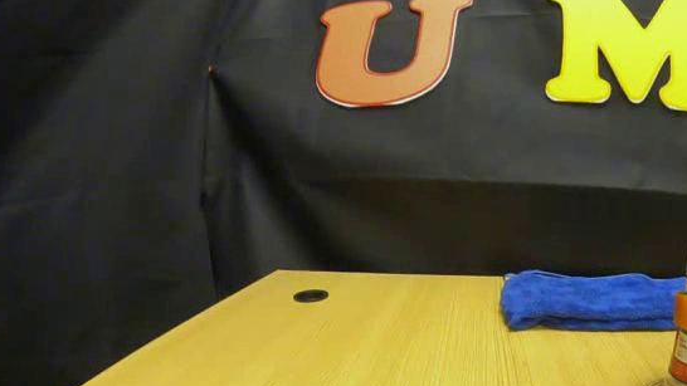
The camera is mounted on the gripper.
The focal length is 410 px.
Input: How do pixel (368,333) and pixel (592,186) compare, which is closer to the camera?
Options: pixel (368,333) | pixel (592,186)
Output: pixel (368,333)
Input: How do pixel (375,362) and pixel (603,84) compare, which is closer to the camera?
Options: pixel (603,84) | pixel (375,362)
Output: pixel (375,362)
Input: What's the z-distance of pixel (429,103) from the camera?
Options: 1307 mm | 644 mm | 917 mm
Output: 644 mm
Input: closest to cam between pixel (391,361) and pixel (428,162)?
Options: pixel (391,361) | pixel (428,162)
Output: pixel (391,361)
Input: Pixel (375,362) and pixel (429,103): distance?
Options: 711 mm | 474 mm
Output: 474 mm
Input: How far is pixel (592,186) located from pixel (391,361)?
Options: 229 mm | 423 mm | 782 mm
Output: 423 mm
